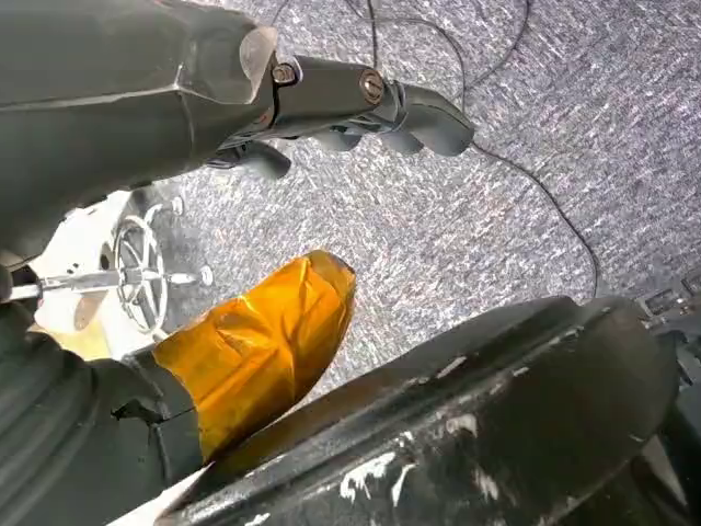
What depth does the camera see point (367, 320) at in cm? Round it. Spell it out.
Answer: one hundred centimetres
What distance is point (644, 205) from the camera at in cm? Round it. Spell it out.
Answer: sixty-four centimetres
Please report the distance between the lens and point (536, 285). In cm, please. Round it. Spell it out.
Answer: seventy-six centimetres
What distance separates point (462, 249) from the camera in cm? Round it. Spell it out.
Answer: eighty-four centimetres
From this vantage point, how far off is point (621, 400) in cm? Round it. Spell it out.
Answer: seven centimetres
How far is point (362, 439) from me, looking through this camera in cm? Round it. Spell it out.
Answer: six centimetres
